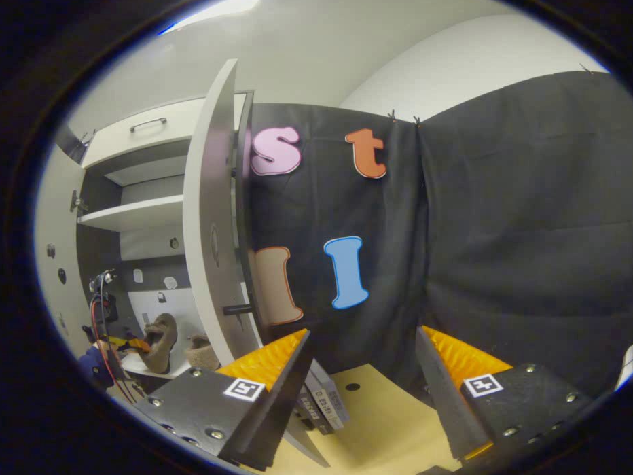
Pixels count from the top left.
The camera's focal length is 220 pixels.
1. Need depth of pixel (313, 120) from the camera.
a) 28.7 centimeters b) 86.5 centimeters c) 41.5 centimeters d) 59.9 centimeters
b
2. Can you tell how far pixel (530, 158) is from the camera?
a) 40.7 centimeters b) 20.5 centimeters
a
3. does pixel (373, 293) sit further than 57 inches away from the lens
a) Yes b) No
b
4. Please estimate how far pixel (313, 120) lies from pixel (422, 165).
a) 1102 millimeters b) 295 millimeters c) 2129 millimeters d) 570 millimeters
d
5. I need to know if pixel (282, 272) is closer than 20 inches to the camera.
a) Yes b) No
b
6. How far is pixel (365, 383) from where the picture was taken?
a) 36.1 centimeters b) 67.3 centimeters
b
